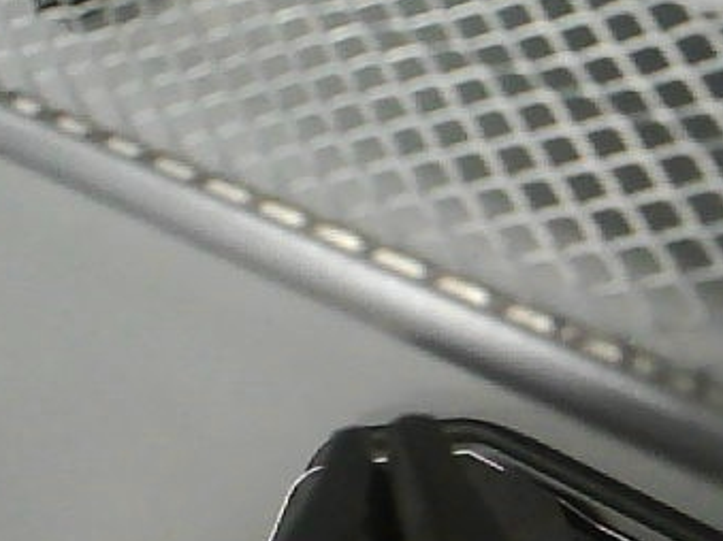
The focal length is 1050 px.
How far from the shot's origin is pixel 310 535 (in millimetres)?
89

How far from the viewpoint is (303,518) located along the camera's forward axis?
0.09 m

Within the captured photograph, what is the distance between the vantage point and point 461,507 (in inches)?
3.66

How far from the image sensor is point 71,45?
0.973 ft

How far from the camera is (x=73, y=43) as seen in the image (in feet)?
0.97
